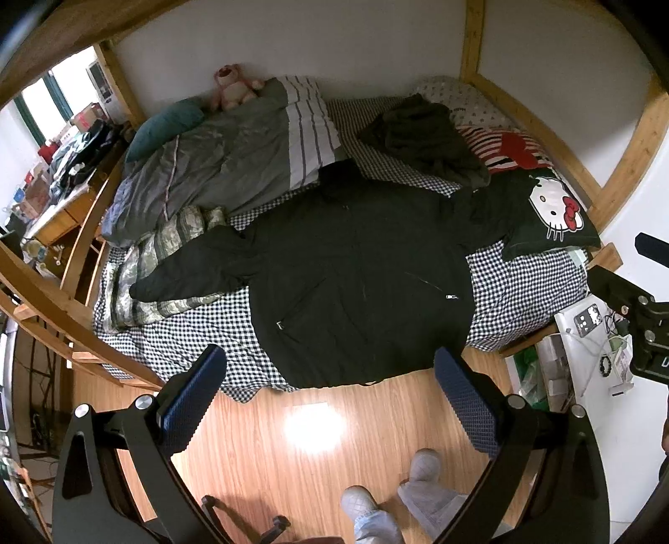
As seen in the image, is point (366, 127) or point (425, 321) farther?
point (366, 127)

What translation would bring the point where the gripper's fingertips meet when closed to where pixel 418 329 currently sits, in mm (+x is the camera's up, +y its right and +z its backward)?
(-110, 238, -531)

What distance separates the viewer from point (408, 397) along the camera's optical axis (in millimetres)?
1050

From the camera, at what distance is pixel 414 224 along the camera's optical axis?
75.9cm

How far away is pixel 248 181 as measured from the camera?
0.856m

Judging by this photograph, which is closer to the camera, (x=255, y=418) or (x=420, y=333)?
(x=420, y=333)

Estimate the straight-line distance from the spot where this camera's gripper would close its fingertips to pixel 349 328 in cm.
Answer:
54.9

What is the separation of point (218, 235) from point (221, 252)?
0.074 metres

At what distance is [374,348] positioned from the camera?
0.655 metres

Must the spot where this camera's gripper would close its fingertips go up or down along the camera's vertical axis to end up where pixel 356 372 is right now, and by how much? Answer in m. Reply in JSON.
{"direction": "down", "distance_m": 0.221}

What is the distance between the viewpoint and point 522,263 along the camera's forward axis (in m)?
0.678

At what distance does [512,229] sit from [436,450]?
99.6cm

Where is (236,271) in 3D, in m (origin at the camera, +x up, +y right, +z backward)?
(0.014, -0.287, -0.725)

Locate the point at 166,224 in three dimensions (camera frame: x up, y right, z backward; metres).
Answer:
(0.203, -0.648, -0.831)

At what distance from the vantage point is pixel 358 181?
2.743ft

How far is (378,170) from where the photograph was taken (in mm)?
890

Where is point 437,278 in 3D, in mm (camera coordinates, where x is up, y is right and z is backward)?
(-5, 307, -693)

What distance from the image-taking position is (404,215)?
0.770 m

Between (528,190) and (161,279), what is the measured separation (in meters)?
1.320

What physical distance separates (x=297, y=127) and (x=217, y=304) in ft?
2.475

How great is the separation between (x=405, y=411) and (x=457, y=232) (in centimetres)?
82.0

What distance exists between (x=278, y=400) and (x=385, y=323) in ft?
2.415

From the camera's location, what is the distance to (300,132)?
0.908 meters

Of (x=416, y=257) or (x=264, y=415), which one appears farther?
(x=264, y=415)

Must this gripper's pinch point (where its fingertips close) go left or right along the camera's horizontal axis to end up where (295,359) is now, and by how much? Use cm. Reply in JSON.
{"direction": "left", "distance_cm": 9.7}
